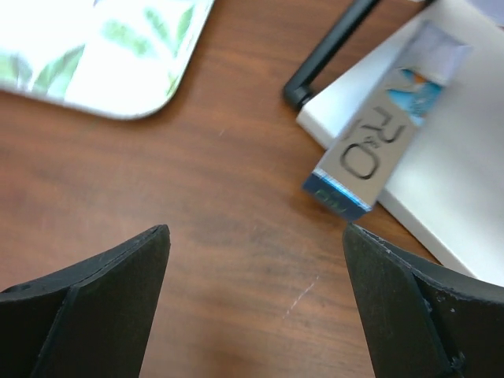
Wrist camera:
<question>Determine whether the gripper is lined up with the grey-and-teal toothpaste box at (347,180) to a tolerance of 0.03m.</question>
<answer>no</answer>
